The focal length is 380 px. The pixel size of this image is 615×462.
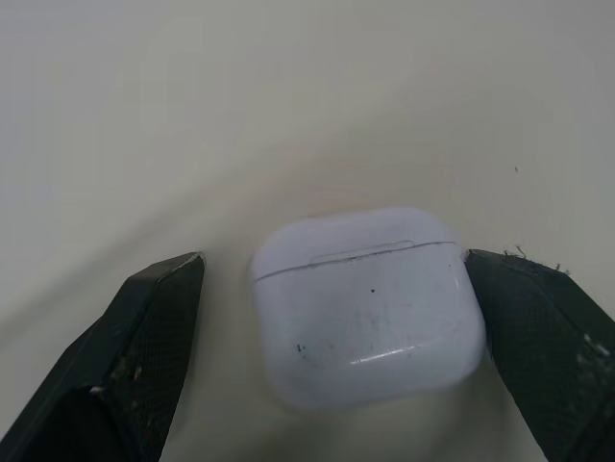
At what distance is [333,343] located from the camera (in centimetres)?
7.9

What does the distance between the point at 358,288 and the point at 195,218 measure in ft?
0.16

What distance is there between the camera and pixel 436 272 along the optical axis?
8.7cm

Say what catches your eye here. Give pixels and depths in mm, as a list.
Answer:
- white earbud case (370, 304): 82 mm

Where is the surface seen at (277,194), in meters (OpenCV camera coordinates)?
(-0.009, -0.011, 0.108)

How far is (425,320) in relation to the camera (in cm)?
8.0

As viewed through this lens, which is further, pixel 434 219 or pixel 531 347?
pixel 434 219

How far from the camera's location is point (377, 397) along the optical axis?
0.259 feet

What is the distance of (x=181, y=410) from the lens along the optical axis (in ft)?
0.28

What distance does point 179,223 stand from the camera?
104 mm

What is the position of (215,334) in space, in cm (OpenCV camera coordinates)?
(-2.3, 2.6, 9.5)

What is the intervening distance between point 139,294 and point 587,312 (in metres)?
0.08

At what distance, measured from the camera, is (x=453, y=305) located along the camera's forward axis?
0.271 feet

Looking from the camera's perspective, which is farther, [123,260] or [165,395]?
[123,260]

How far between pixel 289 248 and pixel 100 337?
0.132 ft

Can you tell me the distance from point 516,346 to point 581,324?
1.6 centimetres

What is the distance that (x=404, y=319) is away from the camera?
0.263 ft
